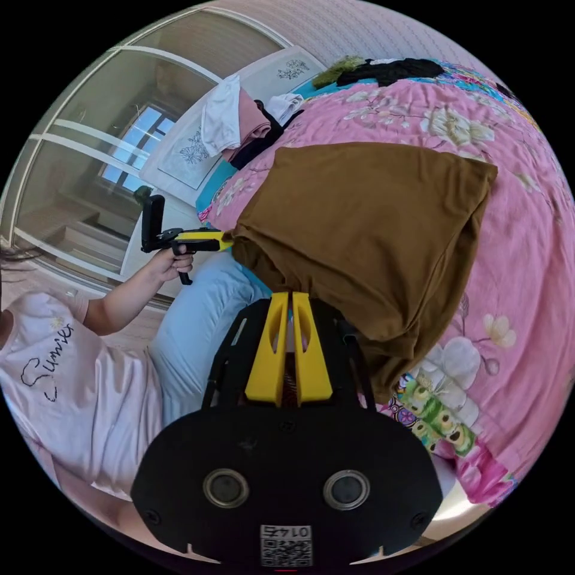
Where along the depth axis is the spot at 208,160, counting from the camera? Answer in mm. The depth is 891 millimeters.
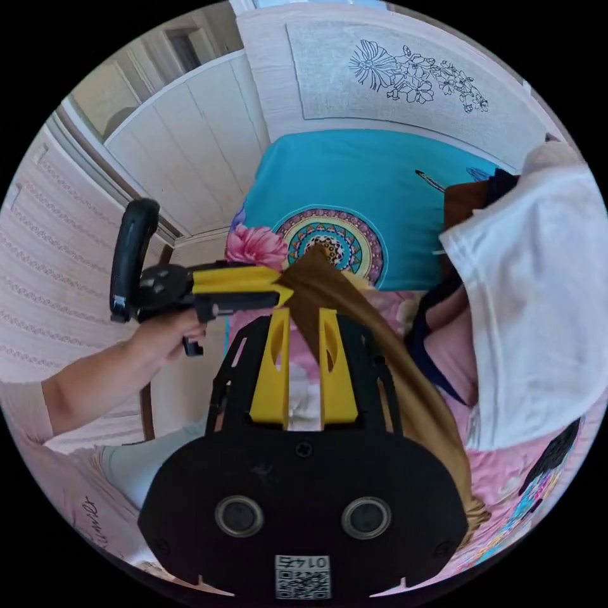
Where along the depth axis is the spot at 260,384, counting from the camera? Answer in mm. The depth is 69 millimeters.
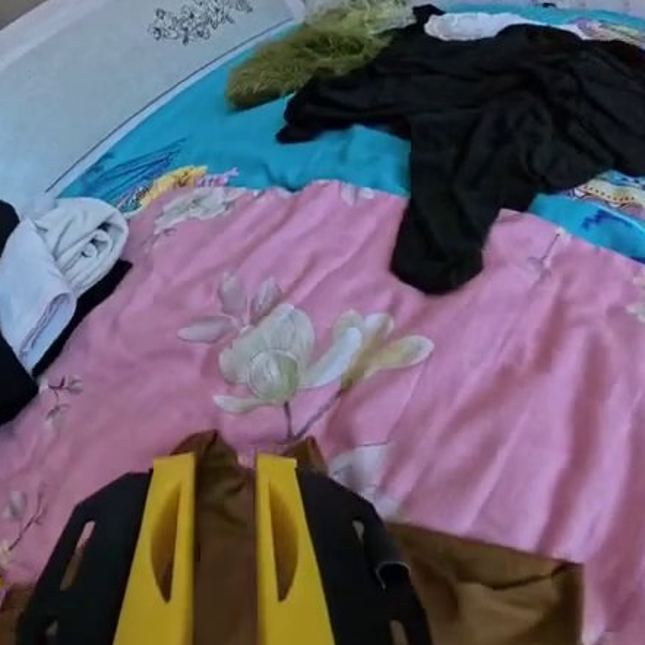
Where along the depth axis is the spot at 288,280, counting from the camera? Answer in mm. The depth is 380 millimeters.
